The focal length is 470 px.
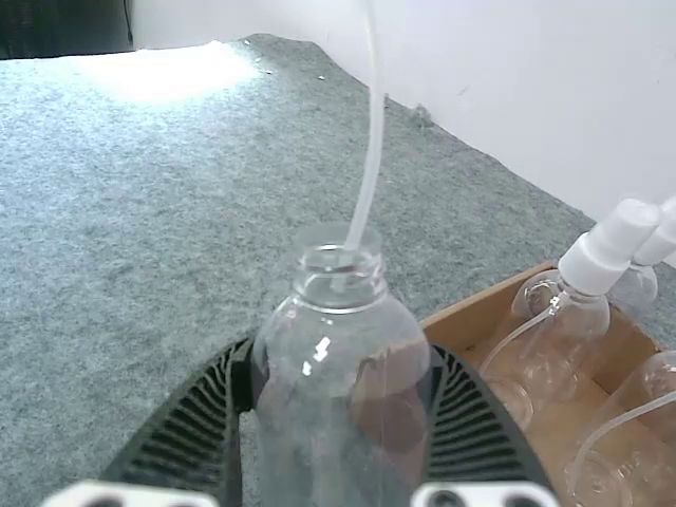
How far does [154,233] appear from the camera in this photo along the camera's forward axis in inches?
13.06

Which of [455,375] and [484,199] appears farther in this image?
[484,199]

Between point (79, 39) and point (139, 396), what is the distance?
133.0 cm

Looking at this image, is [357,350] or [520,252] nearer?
[357,350]

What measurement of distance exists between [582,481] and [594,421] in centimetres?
3.4

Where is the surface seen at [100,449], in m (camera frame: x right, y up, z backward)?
(-0.114, -0.090, -0.221)

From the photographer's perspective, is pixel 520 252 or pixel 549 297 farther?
pixel 520 252

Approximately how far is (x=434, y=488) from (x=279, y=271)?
0.848 feet

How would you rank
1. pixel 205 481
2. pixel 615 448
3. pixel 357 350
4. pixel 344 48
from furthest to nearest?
pixel 344 48, pixel 615 448, pixel 357 350, pixel 205 481

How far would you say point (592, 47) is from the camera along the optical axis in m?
0.41

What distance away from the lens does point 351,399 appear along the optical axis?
108 millimetres

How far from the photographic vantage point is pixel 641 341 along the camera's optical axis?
0.29 m

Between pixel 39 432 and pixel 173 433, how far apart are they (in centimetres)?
17.9

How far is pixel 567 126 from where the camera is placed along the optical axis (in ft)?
1.47

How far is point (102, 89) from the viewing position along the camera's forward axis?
1.535 ft

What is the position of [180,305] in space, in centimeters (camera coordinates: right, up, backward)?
(-10.2, -3.1, -28.9)

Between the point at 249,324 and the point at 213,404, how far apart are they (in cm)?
19.0

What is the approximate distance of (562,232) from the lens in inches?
17.12

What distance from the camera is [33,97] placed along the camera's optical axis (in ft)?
1.42

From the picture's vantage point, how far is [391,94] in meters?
0.59

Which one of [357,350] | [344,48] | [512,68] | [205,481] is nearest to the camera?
[205,481]

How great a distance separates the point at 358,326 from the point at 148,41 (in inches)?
46.17

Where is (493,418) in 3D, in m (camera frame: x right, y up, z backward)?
(0.028, -0.032, -0.093)
